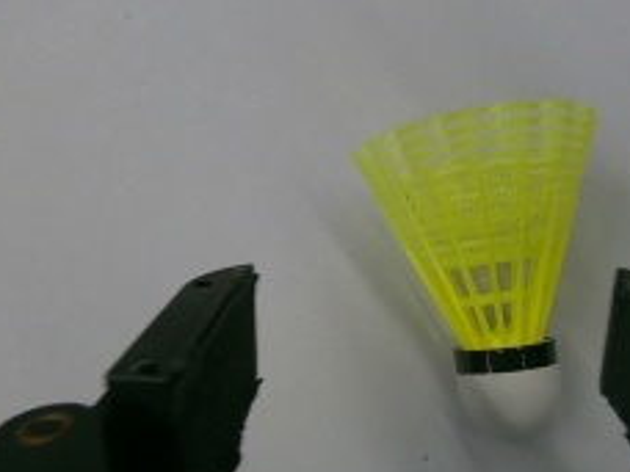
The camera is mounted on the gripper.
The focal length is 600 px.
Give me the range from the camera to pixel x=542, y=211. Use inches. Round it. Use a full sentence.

By my estimate, pixel x=542, y=211 is 6 in from the camera.

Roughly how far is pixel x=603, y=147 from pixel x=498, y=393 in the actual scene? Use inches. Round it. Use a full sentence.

The direct distance between pixel x=603, y=147 and pixel x=498, y=393 works out to 4 in.

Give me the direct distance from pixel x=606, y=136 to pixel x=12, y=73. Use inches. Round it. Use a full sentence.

The distance from pixel x=606, y=136 to pixel x=12, y=73 is 8 in.

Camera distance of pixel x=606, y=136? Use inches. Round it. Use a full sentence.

Pixel x=606, y=136 is at a depth of 7 in.

